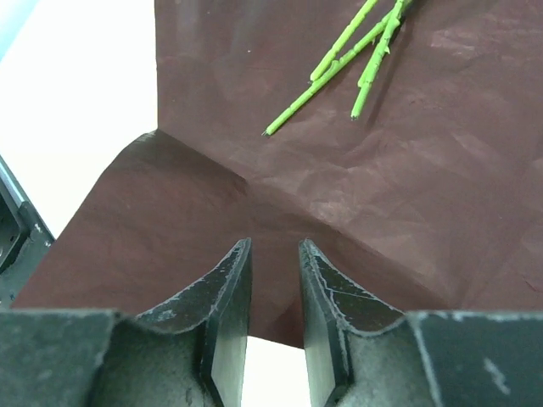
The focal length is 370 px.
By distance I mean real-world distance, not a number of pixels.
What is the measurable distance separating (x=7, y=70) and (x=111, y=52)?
28.0 centimetres

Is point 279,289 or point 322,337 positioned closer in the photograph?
point 322,337

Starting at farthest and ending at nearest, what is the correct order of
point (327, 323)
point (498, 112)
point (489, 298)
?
point (498, 112), point (489, 298), point (327, 323)

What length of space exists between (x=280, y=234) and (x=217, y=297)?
0.413 ft

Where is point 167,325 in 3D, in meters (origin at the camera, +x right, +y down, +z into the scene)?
(-0.019, 0.023, 0.068)

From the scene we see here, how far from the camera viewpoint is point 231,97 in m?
0.279

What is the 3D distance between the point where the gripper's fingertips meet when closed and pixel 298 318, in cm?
5.3

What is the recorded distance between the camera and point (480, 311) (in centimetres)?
15.4

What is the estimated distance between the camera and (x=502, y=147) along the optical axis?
0.169 metres

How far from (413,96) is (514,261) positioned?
10.0 centimetres

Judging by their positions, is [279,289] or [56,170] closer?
[279,289]

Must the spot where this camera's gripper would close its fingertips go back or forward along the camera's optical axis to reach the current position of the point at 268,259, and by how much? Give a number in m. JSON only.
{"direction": "forward", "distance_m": 0.053}

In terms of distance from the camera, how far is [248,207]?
230 millimetres

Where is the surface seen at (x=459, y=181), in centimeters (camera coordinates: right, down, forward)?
(9.1, -1.0, 17.5)

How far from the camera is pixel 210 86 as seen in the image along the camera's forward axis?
0.968 feet

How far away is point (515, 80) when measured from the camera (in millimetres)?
176

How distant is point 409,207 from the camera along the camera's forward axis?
18.4 cm

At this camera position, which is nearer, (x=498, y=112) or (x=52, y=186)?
(x=498, y=112)

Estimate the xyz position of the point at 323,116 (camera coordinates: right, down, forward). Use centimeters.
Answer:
(3.3, -5.4, 22.8)

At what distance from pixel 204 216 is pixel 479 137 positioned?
15.6cm

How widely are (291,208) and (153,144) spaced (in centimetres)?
11.7

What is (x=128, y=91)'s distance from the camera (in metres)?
0.360

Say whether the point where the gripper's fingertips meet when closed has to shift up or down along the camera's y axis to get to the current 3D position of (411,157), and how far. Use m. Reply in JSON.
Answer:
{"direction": "up", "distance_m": 0.042}

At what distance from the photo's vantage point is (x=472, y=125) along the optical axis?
180 millimetres

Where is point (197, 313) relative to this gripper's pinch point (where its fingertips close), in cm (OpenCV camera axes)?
(-1.7, 0.5, -7.3)

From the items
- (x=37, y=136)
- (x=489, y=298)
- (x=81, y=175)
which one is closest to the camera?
(x=489, y=298)

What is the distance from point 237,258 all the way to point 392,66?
0.158 metres
